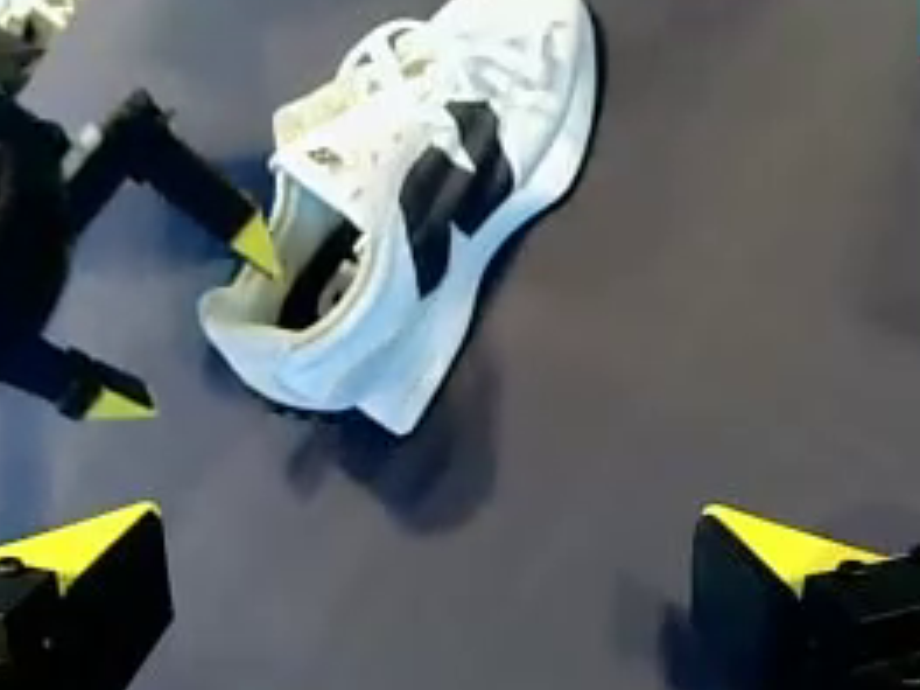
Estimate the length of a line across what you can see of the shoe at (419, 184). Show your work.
Actual size: about 12.7 cm
Endpoints: (296, 104), (504, 240)
Size in pixels = sqrt((504 - 296)^2 + (240 - 104)^2) = 249 px
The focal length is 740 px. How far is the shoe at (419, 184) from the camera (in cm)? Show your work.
Distance from the camera = focal length * actual size / size in pixels = 740 * 12.7 / 249 = 37.7 cm
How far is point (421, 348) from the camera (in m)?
0.368
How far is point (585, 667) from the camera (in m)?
0.289
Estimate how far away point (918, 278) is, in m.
0.279
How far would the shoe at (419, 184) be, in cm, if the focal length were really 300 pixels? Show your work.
Distance from the camera = focal length * actual size / size in pixels = 300 * 12.7 / 249 = 15.3 cm
